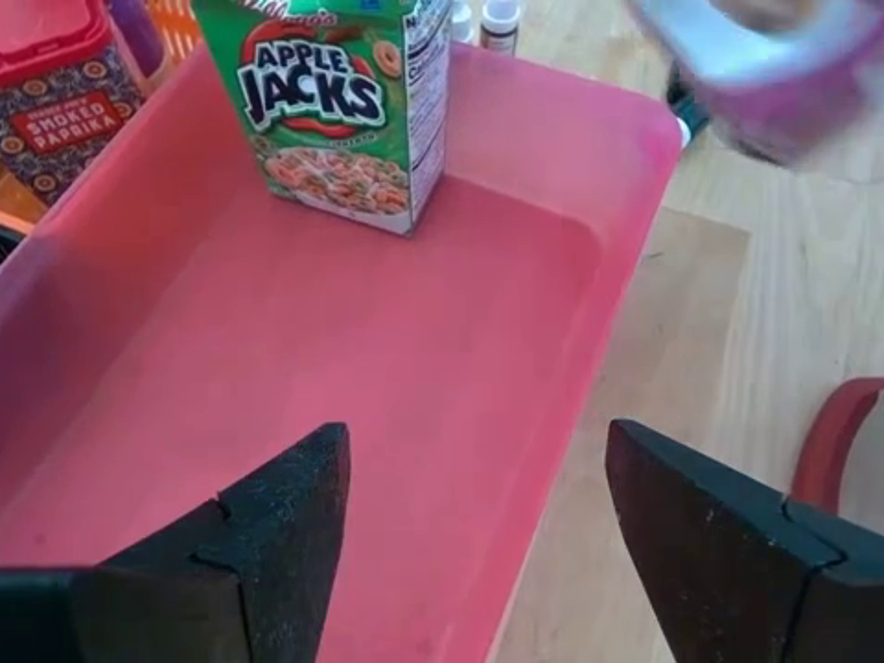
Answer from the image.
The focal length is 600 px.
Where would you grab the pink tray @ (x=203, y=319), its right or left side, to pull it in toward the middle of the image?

right

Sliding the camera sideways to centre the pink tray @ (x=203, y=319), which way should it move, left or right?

left

